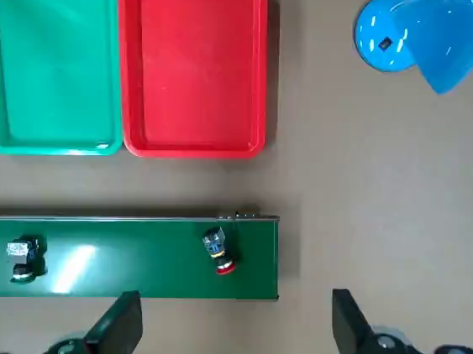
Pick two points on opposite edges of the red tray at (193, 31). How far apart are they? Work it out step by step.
Real size ~ 25.9 cm
Opposite edges: (121, 66), (265, 66)
Apparent size = 265 - 121 = 144 px
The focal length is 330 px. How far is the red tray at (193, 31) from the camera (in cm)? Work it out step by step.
Depth = focal length * real size / apparent size = 330 * 25.9 / 144 = 59.4 cm
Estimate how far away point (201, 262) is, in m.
0.595
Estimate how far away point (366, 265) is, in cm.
66.7
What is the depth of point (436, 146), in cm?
63.0
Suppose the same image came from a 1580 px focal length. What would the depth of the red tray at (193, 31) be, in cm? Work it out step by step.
Depth = focal length * real size / apparent size = 1580 * 25.9 / 144 = 284.2 cm
